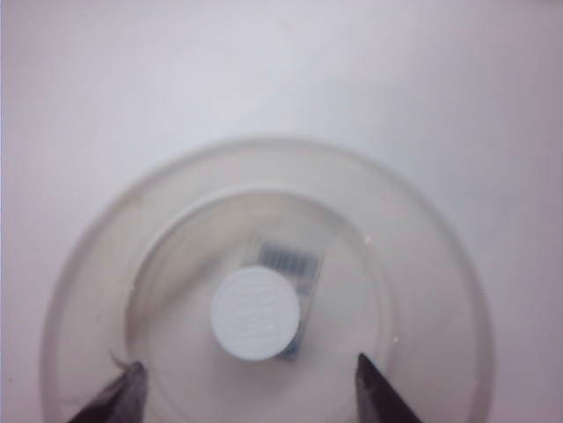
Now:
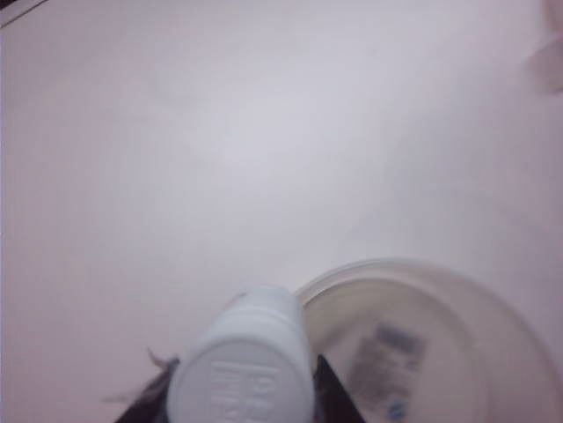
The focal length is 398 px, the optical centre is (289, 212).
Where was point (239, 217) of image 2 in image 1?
[66, 122]
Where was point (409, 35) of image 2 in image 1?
out of view
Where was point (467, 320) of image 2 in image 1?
[366, 228]
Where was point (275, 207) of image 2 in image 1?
[118, 107]
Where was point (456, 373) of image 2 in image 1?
[358, 290]
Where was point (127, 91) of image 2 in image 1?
out of view
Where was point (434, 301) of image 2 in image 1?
[327, 211]
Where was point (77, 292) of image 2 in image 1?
out of view
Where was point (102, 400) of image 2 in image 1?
out of view
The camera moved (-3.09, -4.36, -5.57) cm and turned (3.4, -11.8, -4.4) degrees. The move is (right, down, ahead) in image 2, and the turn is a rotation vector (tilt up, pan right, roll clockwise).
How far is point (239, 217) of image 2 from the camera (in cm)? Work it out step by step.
Same point in image 1: (66, 122)
Lens distortion: small
With the camera's turn undone = (66, 122) rotated by (-3.4, 11.8, 4.4) degrees = (171, 141)
Parallax in y = 141 − 217 = -76 px
Pixels from centre = 141 − 212 = -71 px
Depth = (focal length × move down − pixels from centre × move ahead) / parallax = (398 × (-4.36) − (-71) × (-5.57)) / (-76) = (-1735.28 − 395.47) / (-76) = -2130.75 / (-76) = 28.0 cm
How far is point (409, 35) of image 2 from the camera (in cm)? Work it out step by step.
Same point in image 1: out of view, so can't triangulate
Depth by eye ≈ 29.8 cm
